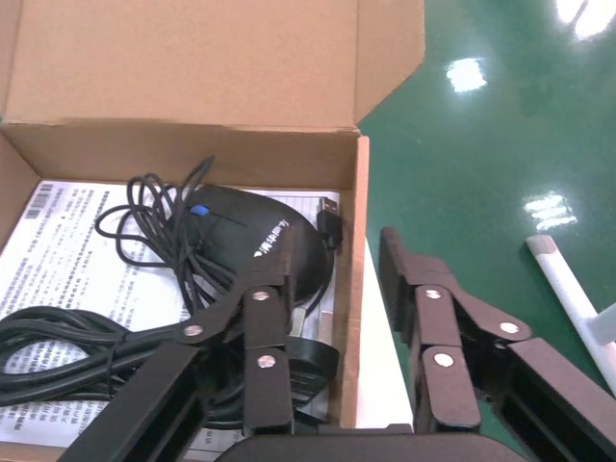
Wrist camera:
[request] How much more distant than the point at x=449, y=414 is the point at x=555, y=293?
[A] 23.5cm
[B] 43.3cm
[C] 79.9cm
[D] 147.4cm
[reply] C
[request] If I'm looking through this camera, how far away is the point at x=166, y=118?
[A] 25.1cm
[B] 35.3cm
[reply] A
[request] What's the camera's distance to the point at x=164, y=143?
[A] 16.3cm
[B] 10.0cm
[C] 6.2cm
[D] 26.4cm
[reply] D
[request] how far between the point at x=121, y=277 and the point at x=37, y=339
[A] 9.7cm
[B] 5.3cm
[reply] B
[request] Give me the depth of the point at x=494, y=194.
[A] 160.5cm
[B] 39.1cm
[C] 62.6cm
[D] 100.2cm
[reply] D
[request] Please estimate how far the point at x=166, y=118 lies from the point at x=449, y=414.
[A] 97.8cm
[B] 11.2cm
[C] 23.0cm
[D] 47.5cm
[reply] C
